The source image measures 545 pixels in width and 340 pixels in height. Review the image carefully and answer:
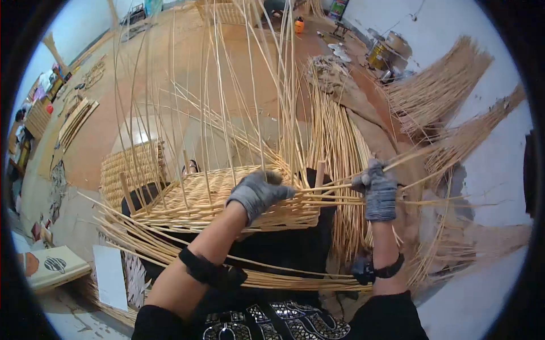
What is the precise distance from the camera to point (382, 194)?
24.8cm

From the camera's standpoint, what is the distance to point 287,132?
1029mm

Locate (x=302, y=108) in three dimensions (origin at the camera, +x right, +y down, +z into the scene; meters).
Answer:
(0.214, -0.446, 1.107)

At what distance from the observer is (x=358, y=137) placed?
100.8cm

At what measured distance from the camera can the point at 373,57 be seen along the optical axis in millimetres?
1496

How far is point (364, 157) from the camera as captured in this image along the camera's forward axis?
0.956 metres

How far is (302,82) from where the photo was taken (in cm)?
121.6

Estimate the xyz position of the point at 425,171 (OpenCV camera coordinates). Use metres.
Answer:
(1.313, -0.032, 1.055)

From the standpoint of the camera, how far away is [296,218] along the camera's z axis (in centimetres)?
35.1

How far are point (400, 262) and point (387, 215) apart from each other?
12.0 cm

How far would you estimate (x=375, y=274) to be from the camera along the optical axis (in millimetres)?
256

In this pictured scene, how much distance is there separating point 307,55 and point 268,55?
38.5 centimetres

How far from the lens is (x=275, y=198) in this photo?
0.295 metres

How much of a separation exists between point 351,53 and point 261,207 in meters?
2.411

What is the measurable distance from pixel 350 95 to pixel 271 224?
1.211 m

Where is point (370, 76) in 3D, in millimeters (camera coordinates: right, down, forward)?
(1129, -1121, 1503)
